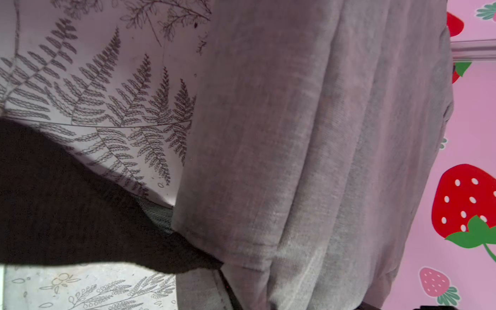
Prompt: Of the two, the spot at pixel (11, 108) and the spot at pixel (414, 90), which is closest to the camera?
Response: spot at pixel (11, 108)

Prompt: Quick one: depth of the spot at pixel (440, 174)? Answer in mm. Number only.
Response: 567

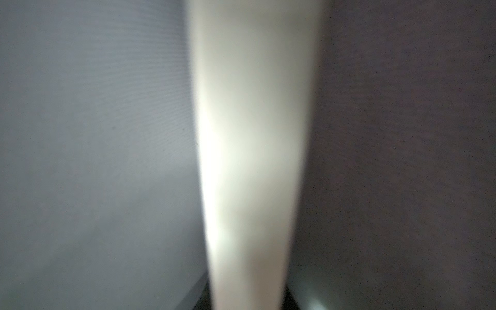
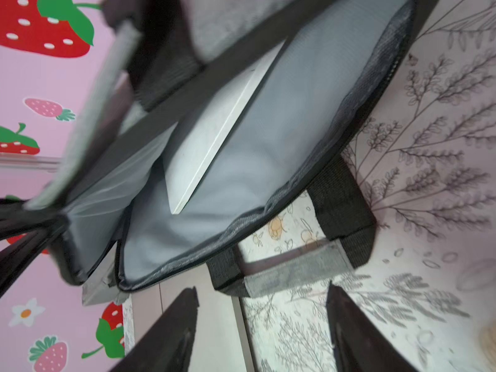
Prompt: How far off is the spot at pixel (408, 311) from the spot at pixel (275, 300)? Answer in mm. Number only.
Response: 103

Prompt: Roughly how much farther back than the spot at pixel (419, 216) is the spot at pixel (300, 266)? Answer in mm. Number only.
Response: 56

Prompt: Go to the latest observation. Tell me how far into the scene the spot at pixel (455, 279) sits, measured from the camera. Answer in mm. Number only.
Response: 95

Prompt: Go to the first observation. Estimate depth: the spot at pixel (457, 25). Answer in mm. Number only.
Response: 522

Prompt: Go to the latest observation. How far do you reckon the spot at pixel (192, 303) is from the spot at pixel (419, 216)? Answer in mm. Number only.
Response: 120

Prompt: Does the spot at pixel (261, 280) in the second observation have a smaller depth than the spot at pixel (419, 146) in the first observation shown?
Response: yes

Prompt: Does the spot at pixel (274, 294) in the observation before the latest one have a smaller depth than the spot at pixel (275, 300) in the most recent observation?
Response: yes

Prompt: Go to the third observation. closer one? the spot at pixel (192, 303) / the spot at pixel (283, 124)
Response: spot at pixel (192, 303)

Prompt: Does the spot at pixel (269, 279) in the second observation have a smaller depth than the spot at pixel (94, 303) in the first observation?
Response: yes

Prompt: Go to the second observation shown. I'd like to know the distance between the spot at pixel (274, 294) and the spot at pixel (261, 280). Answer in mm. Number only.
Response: 7

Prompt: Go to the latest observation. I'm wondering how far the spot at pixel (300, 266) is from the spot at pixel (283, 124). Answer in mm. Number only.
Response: 102

